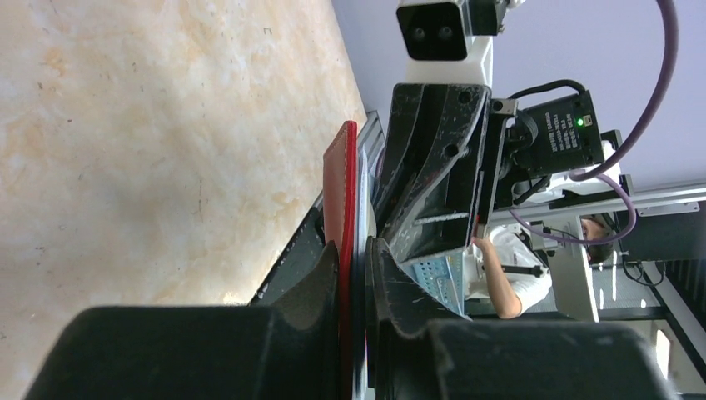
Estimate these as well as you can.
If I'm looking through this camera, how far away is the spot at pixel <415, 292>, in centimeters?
9.3 cm
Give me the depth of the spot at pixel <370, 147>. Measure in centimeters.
69.9 cm
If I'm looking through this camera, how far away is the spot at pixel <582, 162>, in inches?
10.1 in
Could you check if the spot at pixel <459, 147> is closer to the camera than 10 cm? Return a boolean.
false
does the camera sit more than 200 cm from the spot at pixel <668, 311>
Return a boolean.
true
